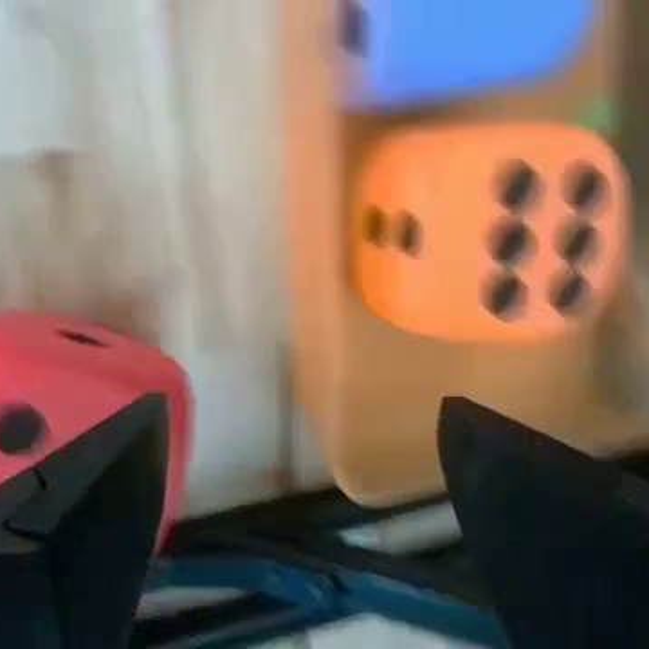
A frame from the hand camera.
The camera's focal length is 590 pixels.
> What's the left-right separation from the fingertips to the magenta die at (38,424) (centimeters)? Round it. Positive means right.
-8
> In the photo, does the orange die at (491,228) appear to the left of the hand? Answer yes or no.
no
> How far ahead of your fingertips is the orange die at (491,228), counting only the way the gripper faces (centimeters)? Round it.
11
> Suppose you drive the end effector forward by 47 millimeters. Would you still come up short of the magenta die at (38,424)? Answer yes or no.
yes
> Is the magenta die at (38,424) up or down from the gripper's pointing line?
down
